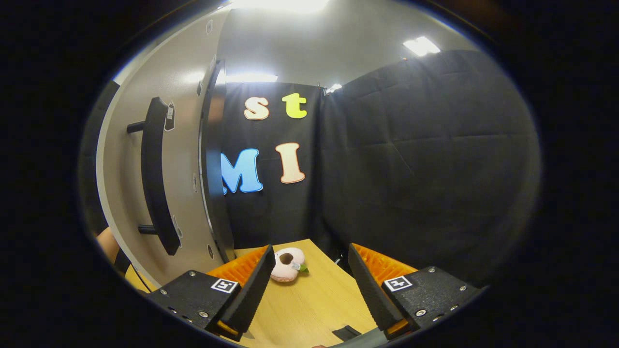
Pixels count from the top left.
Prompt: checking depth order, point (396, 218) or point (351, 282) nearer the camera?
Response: point (351, 282)

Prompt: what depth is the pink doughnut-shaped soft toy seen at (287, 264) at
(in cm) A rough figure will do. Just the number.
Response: 53

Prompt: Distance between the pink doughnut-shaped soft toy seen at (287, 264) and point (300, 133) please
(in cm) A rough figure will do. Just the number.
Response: 91

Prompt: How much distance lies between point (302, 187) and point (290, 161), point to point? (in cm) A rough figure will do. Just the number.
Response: 21

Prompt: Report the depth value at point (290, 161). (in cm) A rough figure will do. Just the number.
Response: 100

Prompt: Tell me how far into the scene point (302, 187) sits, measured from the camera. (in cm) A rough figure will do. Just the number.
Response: 102

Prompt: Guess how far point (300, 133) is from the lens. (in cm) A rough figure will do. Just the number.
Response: 104

